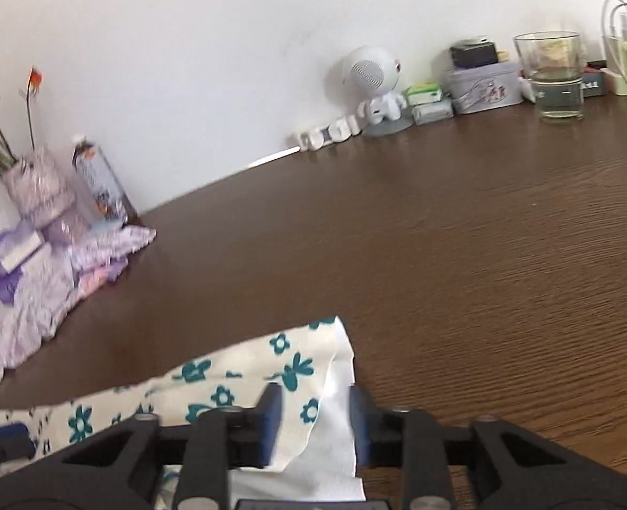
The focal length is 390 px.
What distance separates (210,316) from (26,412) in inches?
8.48

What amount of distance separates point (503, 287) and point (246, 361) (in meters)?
0.159

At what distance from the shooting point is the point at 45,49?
1.874 feet

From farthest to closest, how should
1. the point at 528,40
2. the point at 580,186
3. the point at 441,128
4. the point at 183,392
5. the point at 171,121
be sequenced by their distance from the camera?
the point at 171,121
the point at 441,128
the point at 528,40
the point at 580,186
the point at 183,392

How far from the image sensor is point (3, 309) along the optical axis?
61.5cm

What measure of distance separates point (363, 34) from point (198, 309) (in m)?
0.474

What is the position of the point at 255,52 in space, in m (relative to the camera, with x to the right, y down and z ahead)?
(-0.092, -0.328, 0.575)

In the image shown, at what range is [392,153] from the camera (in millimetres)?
475

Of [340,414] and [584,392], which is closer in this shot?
[584,392]

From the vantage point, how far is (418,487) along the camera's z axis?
0.059m

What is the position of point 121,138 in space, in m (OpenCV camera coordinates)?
(-0.361, -0.229, 0.670)

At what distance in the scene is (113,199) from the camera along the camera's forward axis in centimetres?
68.6

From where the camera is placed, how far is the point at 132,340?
338 mm

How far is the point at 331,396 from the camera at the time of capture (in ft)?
0.624

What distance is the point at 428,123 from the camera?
20.74 inches

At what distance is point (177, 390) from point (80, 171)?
61.1 centimetres

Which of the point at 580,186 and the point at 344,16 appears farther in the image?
the point at 344,16

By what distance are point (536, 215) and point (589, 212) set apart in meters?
0.044

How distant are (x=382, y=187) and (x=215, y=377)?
264mm

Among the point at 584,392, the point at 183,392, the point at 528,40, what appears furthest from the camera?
the point at 528,40

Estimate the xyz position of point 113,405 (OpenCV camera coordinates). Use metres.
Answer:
(-0.132, 0.096, 0.224)

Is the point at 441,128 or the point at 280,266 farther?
the point at 441,128

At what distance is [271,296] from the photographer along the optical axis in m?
0.308
